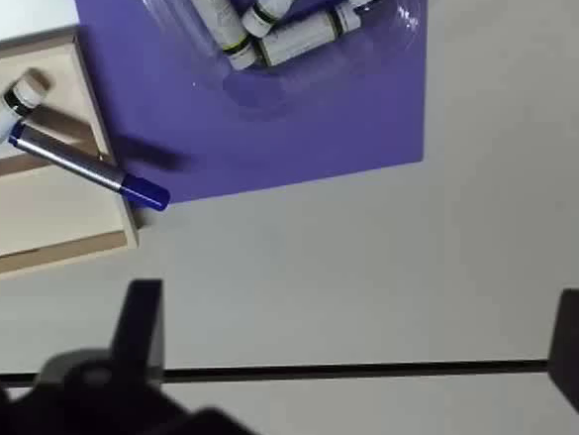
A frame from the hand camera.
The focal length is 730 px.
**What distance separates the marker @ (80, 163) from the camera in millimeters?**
roughly 535 mm

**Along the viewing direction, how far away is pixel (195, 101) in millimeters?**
roughly 572 mm

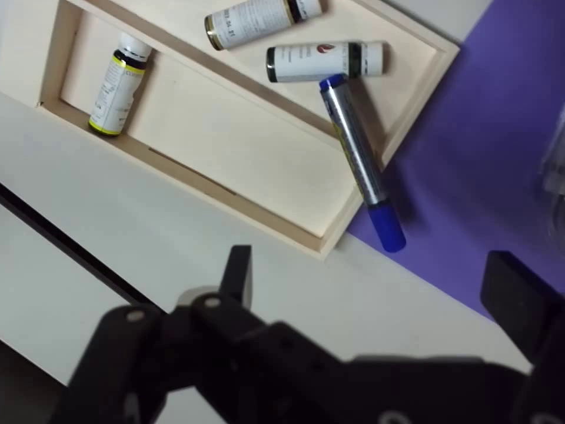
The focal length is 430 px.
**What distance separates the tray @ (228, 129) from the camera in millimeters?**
roughly 340 mm

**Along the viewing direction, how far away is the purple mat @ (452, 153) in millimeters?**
roughly 321 mm

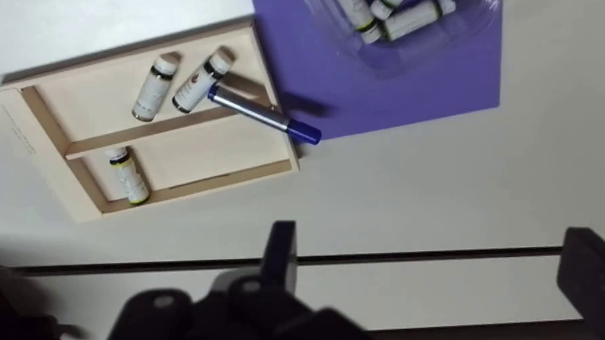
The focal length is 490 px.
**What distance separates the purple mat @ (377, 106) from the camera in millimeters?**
roughly 581 mm

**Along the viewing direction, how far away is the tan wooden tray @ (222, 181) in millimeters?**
roughly 614 mm

